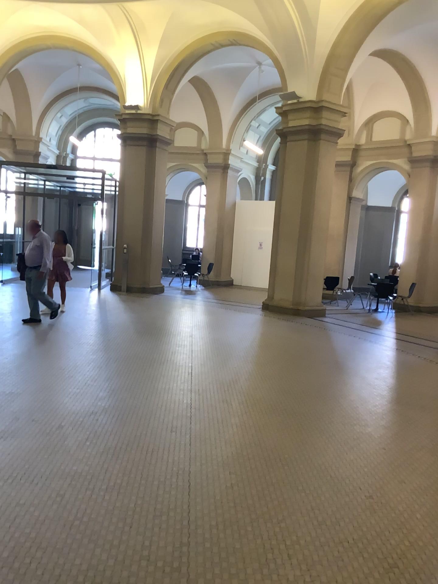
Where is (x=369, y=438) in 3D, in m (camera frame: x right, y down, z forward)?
(1.27, 1.28, 4.08)

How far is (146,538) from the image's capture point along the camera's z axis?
8.34 ft

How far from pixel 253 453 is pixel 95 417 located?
1.41m

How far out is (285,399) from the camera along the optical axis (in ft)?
16.0

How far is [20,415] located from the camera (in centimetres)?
405

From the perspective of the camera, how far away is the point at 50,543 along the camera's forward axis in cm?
245

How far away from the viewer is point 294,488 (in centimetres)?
315

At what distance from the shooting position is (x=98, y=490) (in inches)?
117

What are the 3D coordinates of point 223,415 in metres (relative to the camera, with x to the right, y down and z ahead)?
(0.05, 1.16, 4.36)

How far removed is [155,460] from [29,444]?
937mm

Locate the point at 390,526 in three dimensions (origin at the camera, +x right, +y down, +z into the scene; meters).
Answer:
(0.99, 1.40, 2.81)

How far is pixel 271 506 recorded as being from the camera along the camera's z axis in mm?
2924

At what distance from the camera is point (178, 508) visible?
2.84 metres

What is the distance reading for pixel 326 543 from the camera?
2607 mm
